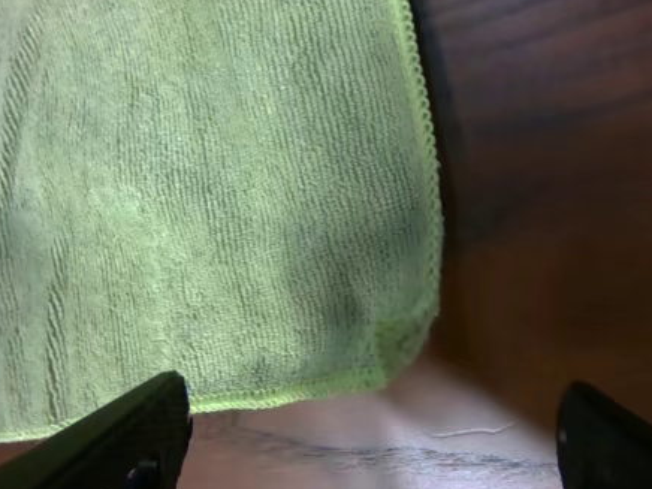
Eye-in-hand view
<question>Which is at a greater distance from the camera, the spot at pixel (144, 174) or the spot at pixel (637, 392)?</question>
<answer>The spot at pixel (144, 174)</answer>
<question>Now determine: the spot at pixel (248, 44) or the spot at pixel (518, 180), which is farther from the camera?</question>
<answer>The spot at pixel (248, 44)</answer>
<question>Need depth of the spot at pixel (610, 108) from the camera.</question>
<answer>9.7cm</answer>
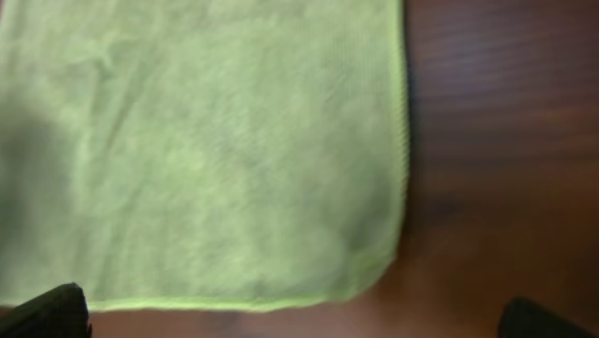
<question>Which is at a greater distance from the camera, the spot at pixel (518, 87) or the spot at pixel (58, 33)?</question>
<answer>The spot at pixel (58, 33)</answer>
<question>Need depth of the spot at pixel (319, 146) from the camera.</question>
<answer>18.1cm</answer>
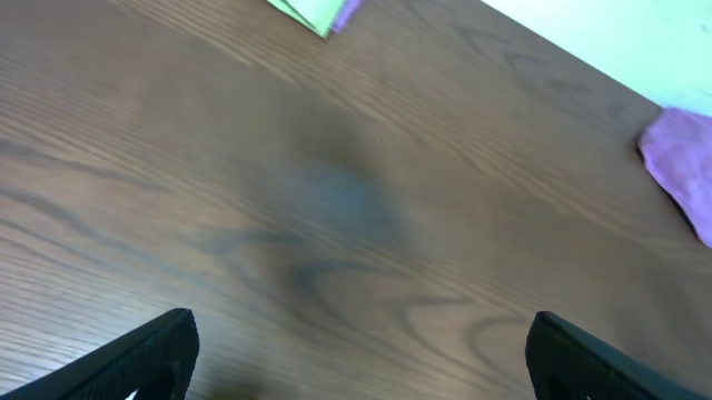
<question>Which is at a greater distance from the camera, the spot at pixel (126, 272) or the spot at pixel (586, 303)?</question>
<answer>The spot at pixel (586, 303)</answer>
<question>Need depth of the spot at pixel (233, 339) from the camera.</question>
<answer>33.4cm</answer>
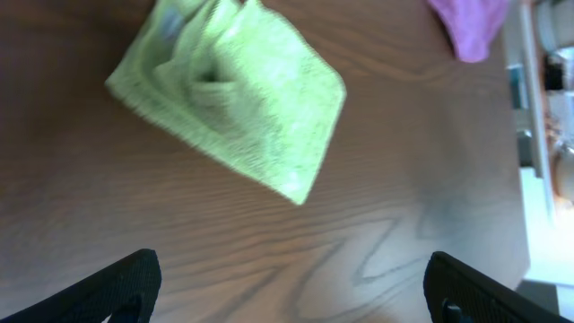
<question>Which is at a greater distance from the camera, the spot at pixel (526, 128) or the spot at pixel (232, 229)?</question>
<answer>The spot at pixel (526, 128)</answer>
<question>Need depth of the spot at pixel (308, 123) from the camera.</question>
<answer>22.8cm</answer>
